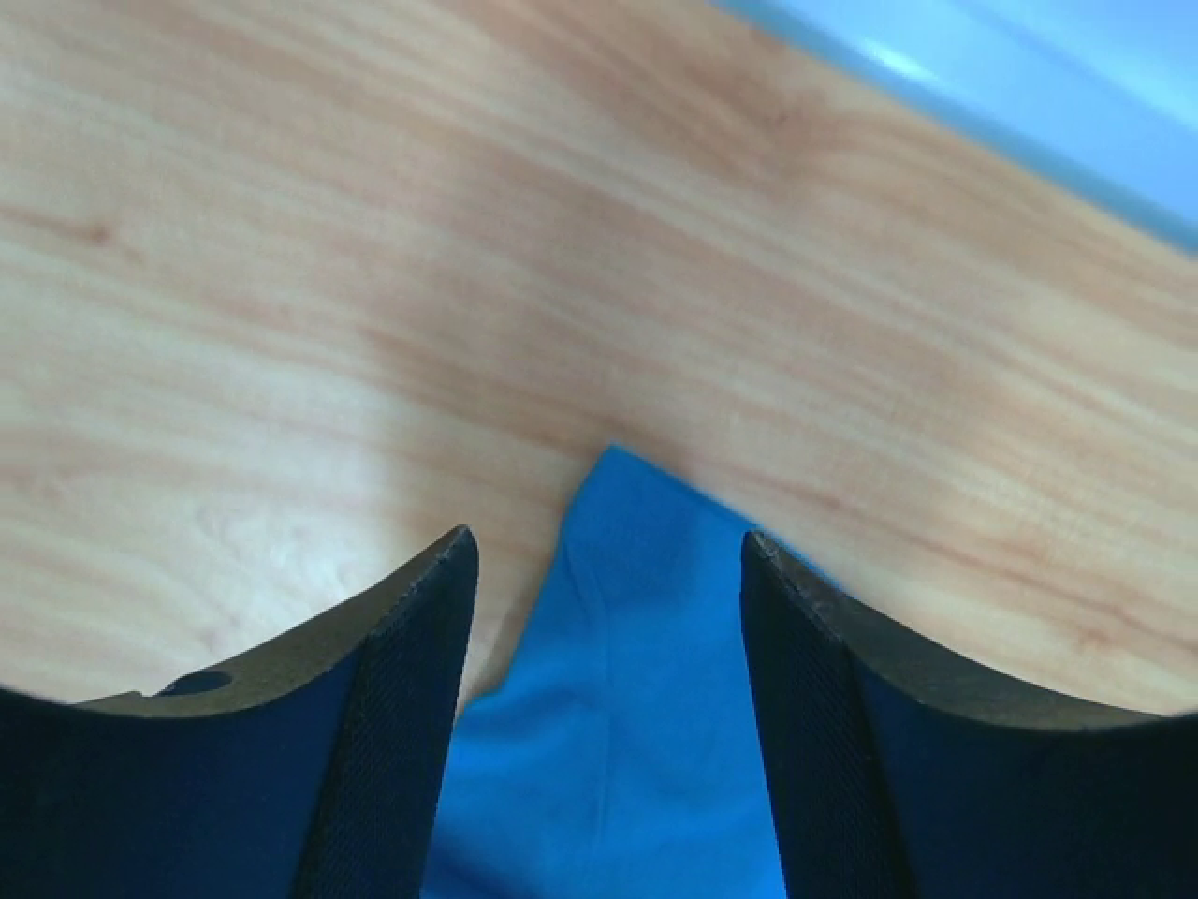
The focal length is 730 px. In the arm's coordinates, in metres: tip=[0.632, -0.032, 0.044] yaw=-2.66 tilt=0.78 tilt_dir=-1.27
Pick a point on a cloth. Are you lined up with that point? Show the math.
Cloth: at (605, 778)
Where the gripper would land, going straight down: (590, 533)
Error right in the image: about 0.004 m
Error up in the image: about -0.062 m
Image right, in the arm's axes = (cos(yaw), sin(yaw)) = (cos(-2.66), sin(-2.66)) = (-0.886, -0.463)
Image up, in the arm's axes = (-sin(yaw), cos(yaw)) = (0.463, -0.886)
Move = error right * image right + error up * image up = 0.004 * (-0.886, -0.463) + (-0.062) * (0.463, -0.886) = (-0.032, 0.053) m
New position = tip + move = (0.632, -0.032) + (-0.032, 0.053) = (0.600, 0.021) m
Length of the move = sqrt((-0.032)^2 + 0.053^2) = 0.062 m
Lined up (within 0.02 m)? 0.062 >= 0.02, so no
